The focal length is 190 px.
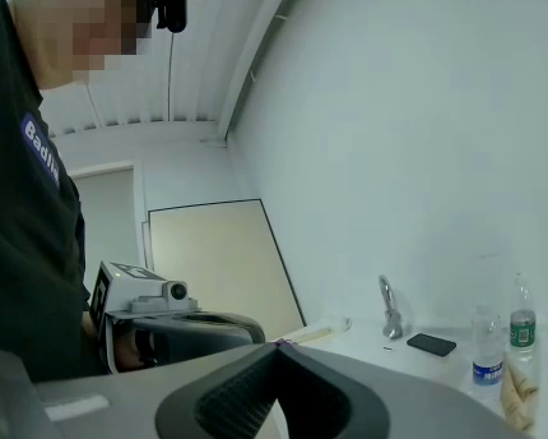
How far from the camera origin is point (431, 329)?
1.555 ft

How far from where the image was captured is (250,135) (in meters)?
1.73

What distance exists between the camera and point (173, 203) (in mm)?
1705

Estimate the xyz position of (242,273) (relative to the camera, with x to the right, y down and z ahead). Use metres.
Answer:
(-0.224, 0.378, 1.313)

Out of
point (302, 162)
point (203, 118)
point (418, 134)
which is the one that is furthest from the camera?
point (203, 118)

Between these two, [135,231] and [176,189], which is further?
[176,189]

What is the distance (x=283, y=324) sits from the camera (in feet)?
3.98

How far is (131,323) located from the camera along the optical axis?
12.4cm

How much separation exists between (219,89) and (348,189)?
1739 millimetres

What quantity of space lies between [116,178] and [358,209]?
2.27m

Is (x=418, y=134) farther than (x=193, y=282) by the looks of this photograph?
No

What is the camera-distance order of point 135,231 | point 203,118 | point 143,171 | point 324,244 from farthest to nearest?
1. point 203,118
2. point 143,171
3. point 135,231
4. point 324,244

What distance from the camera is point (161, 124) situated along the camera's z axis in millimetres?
1919

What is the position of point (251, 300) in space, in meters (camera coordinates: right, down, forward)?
(-0.158, 0.551, 1.239)

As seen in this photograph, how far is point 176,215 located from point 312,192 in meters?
0.99

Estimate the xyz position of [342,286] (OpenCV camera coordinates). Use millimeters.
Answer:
(347, 334, 899)

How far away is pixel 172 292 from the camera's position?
0.18m

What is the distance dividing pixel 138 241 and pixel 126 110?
4.376 feet

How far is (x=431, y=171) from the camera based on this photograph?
50.4 centimetres

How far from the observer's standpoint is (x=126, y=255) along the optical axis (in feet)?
4.84

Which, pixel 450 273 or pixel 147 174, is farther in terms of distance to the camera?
pixel 147 174

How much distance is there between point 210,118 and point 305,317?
7.455 ft

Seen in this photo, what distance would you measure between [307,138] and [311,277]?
0.81 metres
